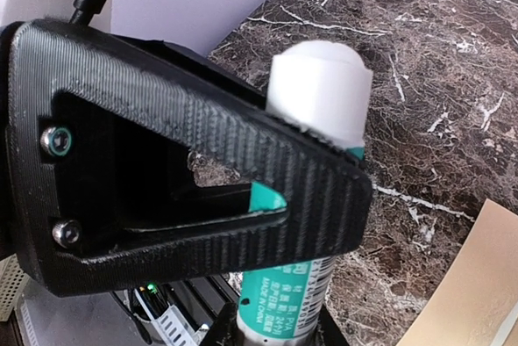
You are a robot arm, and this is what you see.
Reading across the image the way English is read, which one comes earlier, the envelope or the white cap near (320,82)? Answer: the white cap
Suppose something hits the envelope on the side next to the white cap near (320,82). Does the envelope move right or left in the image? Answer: right
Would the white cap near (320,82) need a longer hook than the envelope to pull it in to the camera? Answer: no
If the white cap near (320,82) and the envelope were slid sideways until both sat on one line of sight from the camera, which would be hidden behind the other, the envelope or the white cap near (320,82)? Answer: the envelope
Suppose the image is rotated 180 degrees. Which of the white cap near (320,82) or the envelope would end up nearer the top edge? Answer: the envelope
